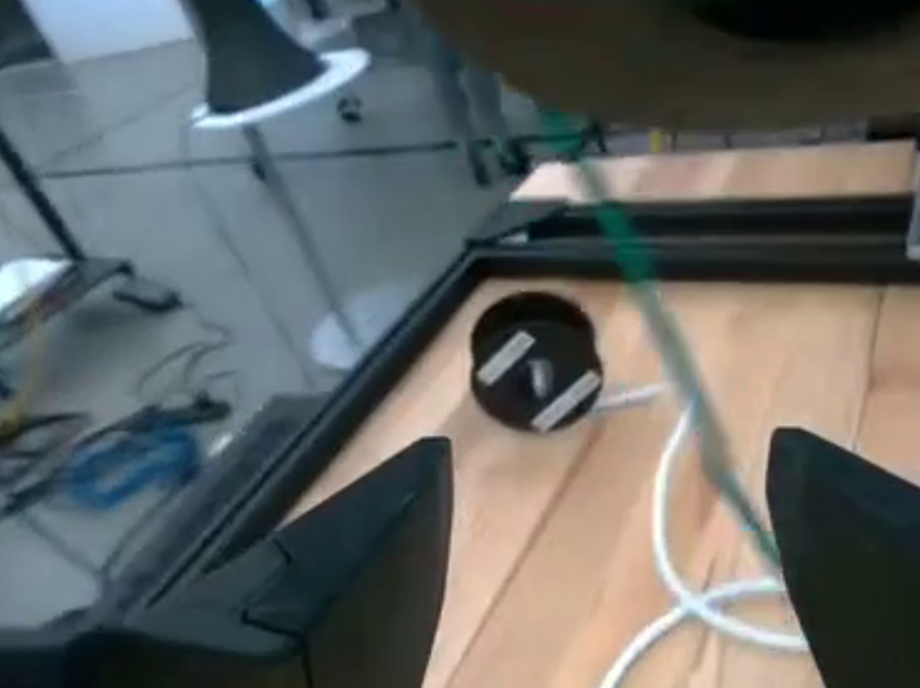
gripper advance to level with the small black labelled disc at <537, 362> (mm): 278
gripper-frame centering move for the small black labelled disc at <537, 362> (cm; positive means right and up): [-1.6, -9.8]
